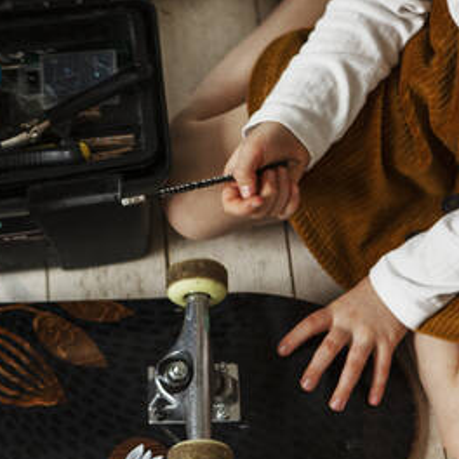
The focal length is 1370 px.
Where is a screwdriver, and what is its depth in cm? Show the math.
Pixel: (193, 185)
Opposite edges: (120, 202), (286, 164)
Size in the image = √((286 − 120)² + (202 − 164)²) = 170 px
Physical size ≈ 14.9 cm
Distance = focal length × physical size ÷ size in the image = 1370 × 14.9 ÷ 170 = 120.1 cm
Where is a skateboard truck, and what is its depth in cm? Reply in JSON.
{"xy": [195, 381], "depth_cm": 119.2}
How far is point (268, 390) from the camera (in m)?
1.258
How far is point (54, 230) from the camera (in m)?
1.264
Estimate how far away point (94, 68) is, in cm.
128.6
